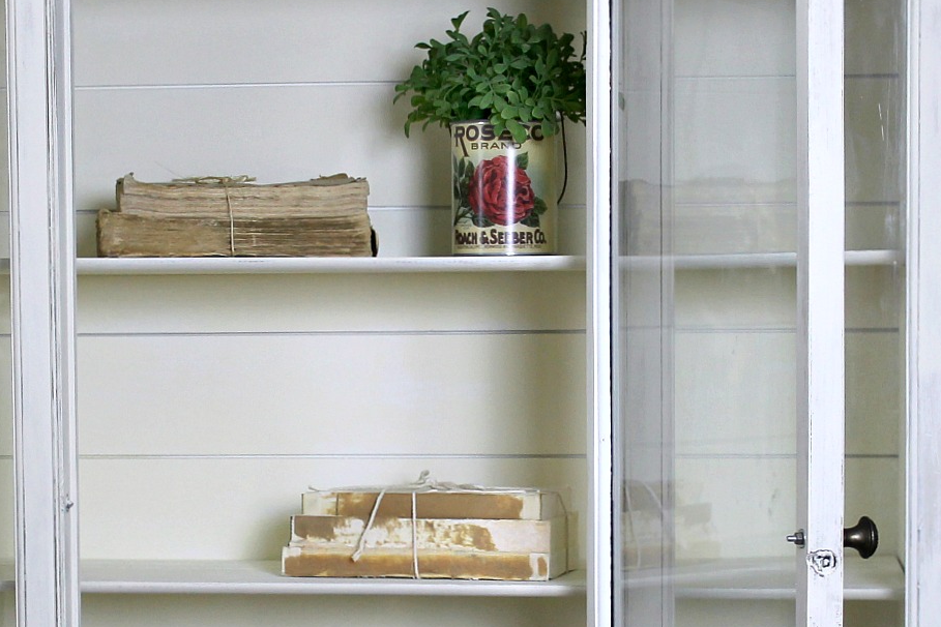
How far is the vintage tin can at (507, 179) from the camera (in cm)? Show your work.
Edges: (486, 121), (486, 254)
Actual span: about 16.3 cm
Apparent span = 254 - 121 = 133 px
Focal length: about 1450 px
Depth = focal length * actual span / apparent span = 1450 * 16.3 / 133 = 177.7 cm
